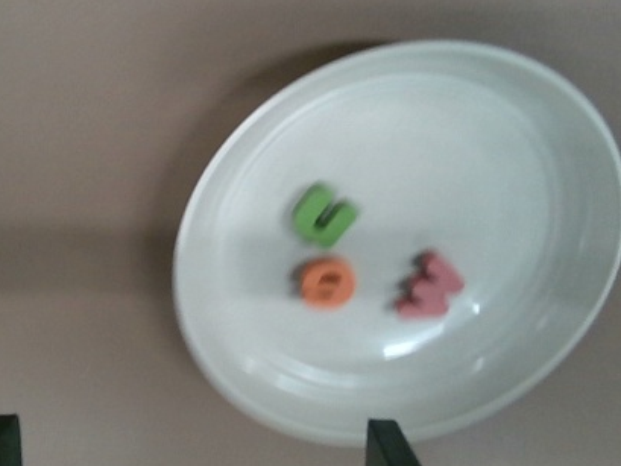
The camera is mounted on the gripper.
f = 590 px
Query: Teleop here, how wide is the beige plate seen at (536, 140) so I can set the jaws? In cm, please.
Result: ~19.7 centimeters
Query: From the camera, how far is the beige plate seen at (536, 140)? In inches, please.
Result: ~9.6 inches
